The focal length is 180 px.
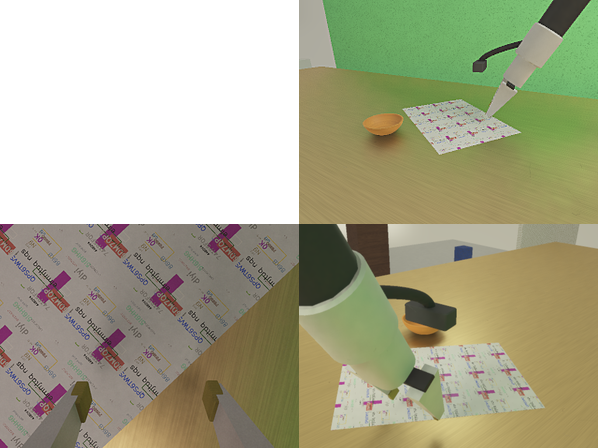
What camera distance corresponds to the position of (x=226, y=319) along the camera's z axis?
0.13 m

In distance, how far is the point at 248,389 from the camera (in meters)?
0.13

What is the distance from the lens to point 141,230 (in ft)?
0.42

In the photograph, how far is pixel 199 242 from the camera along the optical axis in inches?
4.99

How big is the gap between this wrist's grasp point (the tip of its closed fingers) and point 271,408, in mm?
92

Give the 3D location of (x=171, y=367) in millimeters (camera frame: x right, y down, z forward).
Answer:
(16, 22, 126)

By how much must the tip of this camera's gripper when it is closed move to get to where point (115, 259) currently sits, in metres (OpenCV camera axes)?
(-0.023, -0.088, 0.020)

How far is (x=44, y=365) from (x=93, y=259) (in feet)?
0.27

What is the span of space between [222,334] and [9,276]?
0.517ft

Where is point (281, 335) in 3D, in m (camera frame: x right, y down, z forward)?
(0.095, -0.001, 0.126)

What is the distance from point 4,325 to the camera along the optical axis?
0.413 ft

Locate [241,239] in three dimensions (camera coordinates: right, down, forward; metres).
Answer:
(0.066, -0.069, 0.127)

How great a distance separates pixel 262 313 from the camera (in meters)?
0.13

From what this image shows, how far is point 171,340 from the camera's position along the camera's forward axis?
126 millimetres

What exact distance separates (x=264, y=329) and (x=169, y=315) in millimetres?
68

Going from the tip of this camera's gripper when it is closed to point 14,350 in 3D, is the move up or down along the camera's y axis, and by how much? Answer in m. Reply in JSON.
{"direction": "up", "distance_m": 0.023}

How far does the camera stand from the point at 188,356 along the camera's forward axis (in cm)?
12.6

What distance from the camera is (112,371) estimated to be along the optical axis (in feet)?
0.41

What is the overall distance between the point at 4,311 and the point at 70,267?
0.185ft

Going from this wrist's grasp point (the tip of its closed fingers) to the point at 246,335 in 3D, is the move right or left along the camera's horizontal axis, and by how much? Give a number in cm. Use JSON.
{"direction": "right", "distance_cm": 7.1}

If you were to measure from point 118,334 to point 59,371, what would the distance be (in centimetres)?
4.9

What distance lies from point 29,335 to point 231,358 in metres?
0.14
